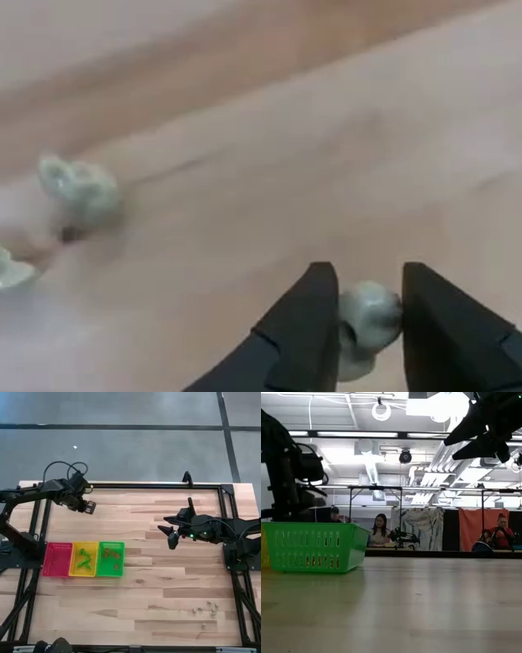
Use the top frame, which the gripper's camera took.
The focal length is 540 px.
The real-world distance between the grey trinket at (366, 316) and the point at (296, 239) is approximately 0.045 m.
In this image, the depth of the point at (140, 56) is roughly 0.132 m.
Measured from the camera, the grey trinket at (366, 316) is 0.095 m away.
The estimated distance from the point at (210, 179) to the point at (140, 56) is 0.033 m.
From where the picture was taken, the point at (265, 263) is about 0.138 m away.
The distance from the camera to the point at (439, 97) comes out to 0.135 m.
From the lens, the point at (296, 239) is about 0.138 m away.
